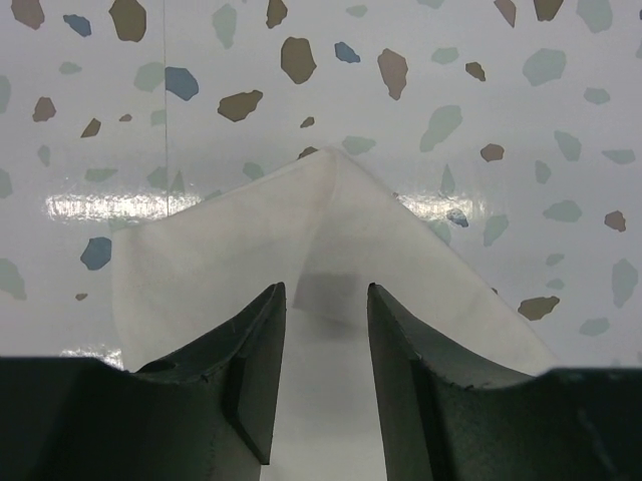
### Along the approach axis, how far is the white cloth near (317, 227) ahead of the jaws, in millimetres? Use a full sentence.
The fingertips would draw even with the white cloth near (317, 227) after a forward move of 35 mm.

